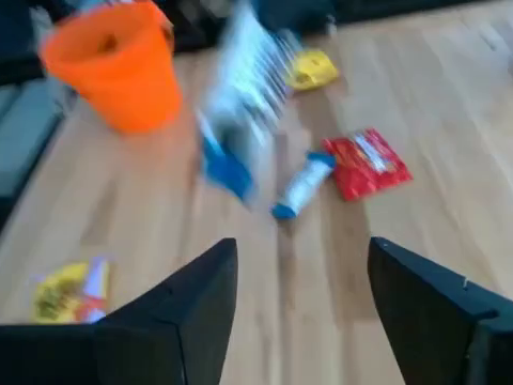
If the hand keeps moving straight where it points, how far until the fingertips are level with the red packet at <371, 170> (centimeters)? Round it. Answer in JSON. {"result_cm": 24}
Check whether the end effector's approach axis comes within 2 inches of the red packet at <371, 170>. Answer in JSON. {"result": false}
